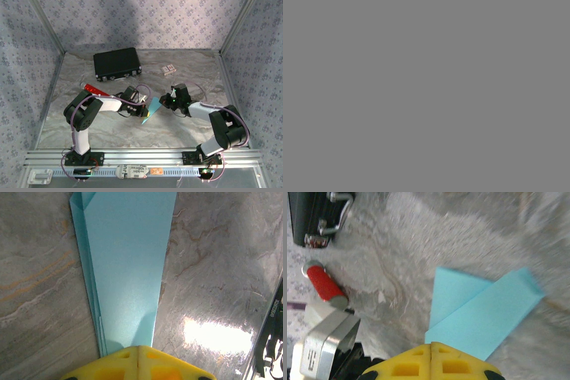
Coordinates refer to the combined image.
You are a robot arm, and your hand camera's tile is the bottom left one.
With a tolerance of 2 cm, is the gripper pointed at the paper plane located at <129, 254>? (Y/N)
N

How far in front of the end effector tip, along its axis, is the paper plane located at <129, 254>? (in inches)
About 0.6 in, forward only.

